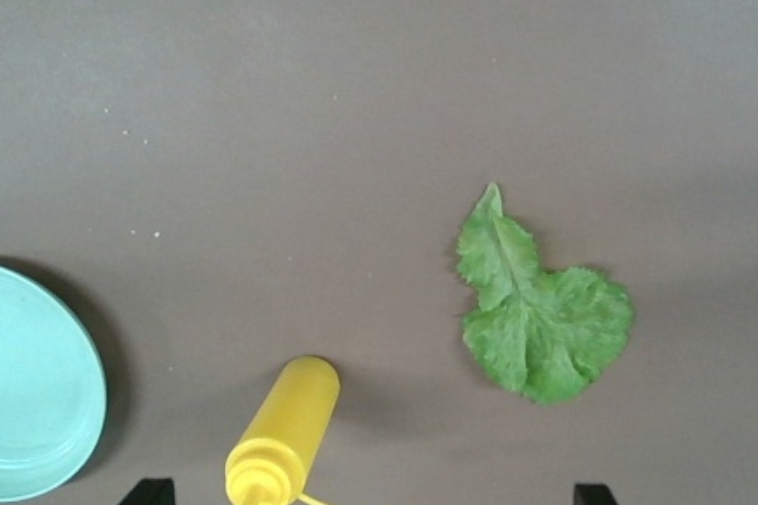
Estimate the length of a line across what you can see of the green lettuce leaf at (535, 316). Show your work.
True size ≈ 14.1 cm
Opposite edges: (457, 252), (601, 369)
Size in pixels = √((601 − 457)² + (369 − 252)²) = 186 px
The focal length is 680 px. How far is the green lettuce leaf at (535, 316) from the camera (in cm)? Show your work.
Distance from the camera = focal length × true size ÷ size in pixels = 680 × 14.1 ÷ 186 = 51.5 cm
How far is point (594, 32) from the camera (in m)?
0.465
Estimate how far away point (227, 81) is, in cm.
47.7
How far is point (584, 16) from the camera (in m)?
0.463
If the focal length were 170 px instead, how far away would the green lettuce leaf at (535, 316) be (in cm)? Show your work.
Distance from the camera = focal length × true size ÷ size in pixels = 170 × 14.1 ÷ 186 = 12.9 cm
